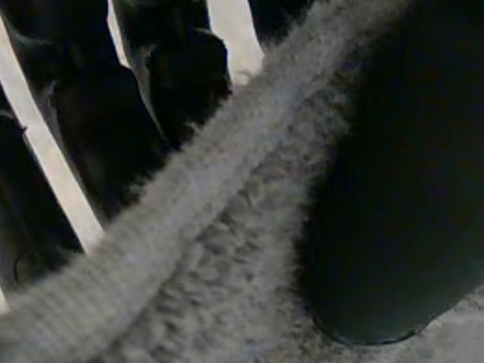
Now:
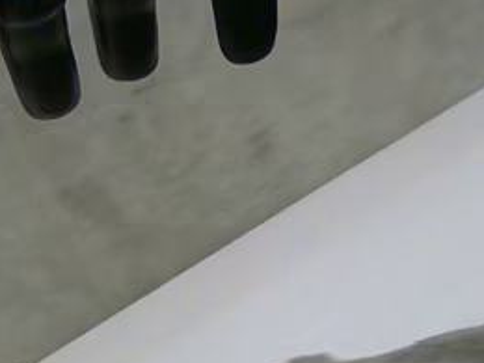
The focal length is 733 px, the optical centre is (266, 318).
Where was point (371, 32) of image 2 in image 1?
out of view
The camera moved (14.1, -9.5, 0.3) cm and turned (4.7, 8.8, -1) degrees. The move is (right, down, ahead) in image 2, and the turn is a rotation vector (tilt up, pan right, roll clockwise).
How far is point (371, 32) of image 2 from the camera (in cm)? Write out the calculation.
Match in image 1: out of view, so can't triangulate
Depth by eye ≈ 77.8 cm
